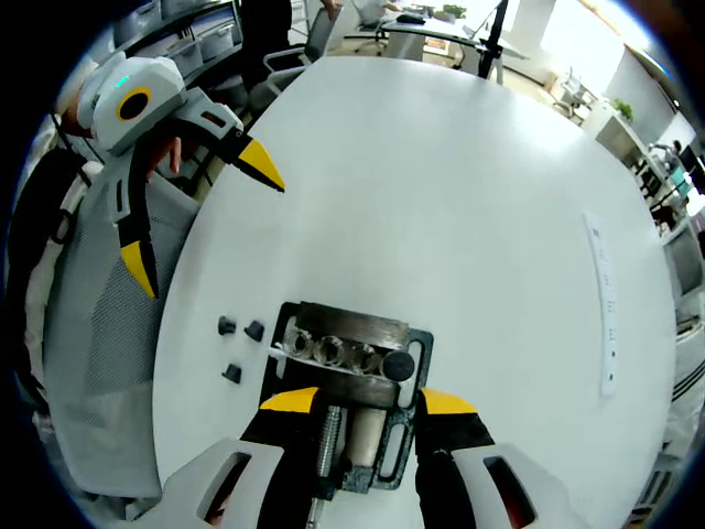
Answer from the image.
What depth does the camera see the vise at (381,457) at? The estimated depth of the vise at (381,457) from the camera is 153 millimeters.
The surface at (257,291) is how far from the camera? The depth of the surface at (257,291) is 214 millimeters.
Need to know the nearer one: the surface at (279,451) or the seated stopper at (398,365). Of the surface at (279,451) and the seated stopper at (398,365), the one in front from the camera's view is the surface at (279,451).
Is the surface at (231,238) out past 99 millimeters from the camera? Return a boolean. True
